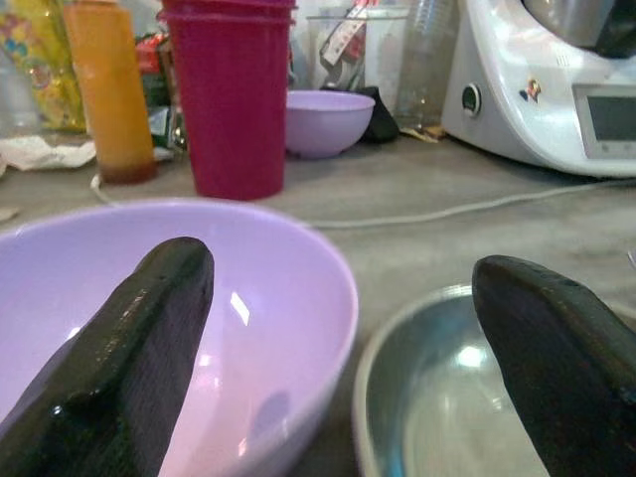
Can you estimate how far the surface at 474,371 is from the surface at 612,131 in centimeters? Reply in plain English.

The 3D distance between the surface at 612,131 and the surface at 474,371 comes to 37.7 cm.

Can you estimate how far the surface at 535,301 is from the surface at 308,192 in centimeters? Reply in plain English.

The 3D distance between the surface at 308,192 and the surface at 535,301 comes to 31.4 cm.

Can you estimate how far the surface at 164,289 is from the surface at 497,130 in centimeters? Reply in plain English.

The 3D distance between the surface at 497,130 and the surface at 164,289 comes to 44.8 cm.

What's the distance from my viewpoint to the surface at 535,301 in centimeters? Reply in plain English.

The camera is separated from the surface at 535,301 by 7.5 cm.

The surface at 308,192 or the surface at 497,130, which one's closer? Reply in plain English.

In this photo, of the surface at 497,130 and the surface at 308,192, the one closer to the camera is the surface at 308,192.

closer one? the surface at 474,371 / the surface at 164,289
Reply in plain English.

Between the surface at 474,371 and the surface at 164,289, the one closer to the camera is the surface at 164,289.

